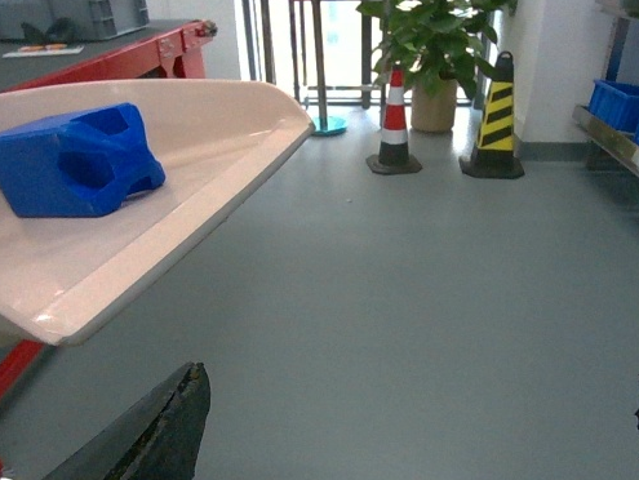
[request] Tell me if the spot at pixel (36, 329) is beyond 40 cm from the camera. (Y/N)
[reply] N
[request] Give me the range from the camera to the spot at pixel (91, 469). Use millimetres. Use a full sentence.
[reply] The range from the camera to the spot at pixel (91, 469) is 72 mm.
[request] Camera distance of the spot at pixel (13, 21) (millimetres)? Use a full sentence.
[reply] Seen from the camera, the spot at pixel (13, 21) lies at a depth of 1967 mm.
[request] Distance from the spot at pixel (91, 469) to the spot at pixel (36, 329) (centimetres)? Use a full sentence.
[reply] Measured in 3D, the distance from the spot at pixel (36, 329) to the spot at pixel (91, 469) is 12 cm.
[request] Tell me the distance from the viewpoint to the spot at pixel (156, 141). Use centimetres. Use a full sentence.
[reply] Measured from the camera, the spot at pixel (156, 141) is 33 cm away.
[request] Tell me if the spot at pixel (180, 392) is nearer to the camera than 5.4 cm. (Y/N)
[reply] N
